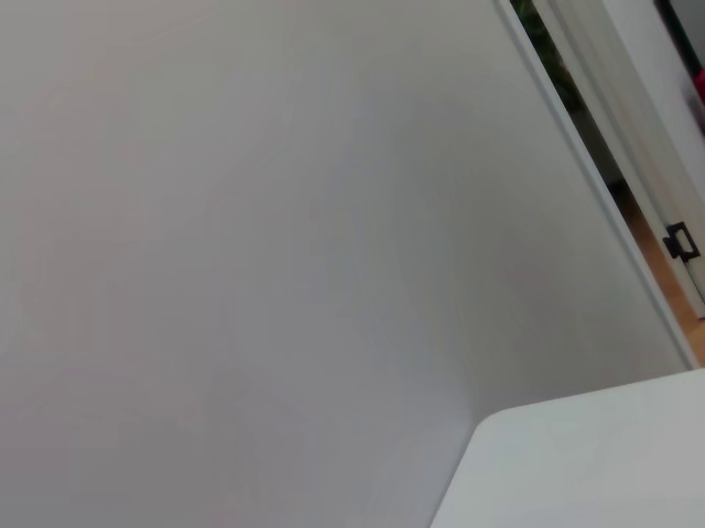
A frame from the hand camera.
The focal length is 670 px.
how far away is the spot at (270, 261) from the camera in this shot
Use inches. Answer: Close to 21.6 in.
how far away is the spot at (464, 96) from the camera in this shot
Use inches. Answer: Close to 38.0 in.
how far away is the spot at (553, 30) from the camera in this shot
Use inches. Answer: Close to 78.6 in.
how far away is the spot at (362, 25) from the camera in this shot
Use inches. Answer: Close to 31.6 in.
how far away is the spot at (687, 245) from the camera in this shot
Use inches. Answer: Close to 82.2 in.
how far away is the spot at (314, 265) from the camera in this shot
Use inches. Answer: Close to 23.2 in.
